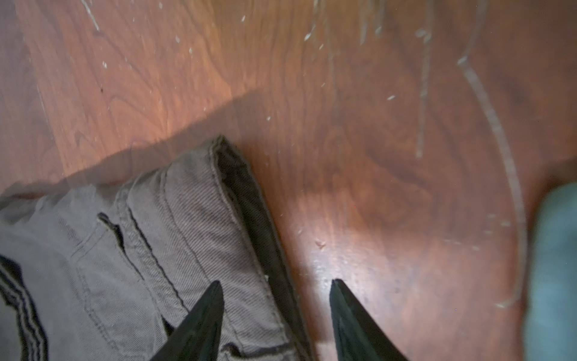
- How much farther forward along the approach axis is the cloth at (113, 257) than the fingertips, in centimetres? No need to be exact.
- roughly 6 cm
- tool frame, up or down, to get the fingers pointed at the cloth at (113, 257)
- down
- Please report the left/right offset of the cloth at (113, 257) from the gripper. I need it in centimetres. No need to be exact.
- 15 cm left
